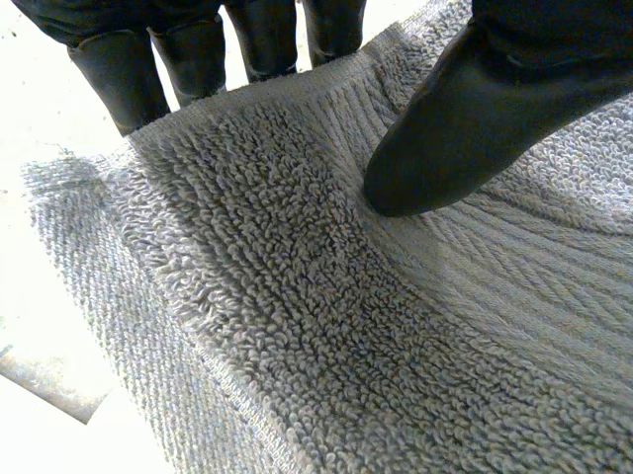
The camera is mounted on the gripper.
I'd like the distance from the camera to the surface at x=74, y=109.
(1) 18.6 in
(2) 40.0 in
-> (1)
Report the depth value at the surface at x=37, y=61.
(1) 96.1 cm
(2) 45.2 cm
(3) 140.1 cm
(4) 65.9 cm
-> (2)
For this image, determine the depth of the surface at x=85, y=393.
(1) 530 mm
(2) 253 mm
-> (1)
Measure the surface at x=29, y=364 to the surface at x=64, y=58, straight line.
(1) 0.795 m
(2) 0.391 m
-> (2)
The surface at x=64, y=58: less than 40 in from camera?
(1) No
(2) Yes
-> (2)
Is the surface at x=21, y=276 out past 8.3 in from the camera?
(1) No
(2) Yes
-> (2)
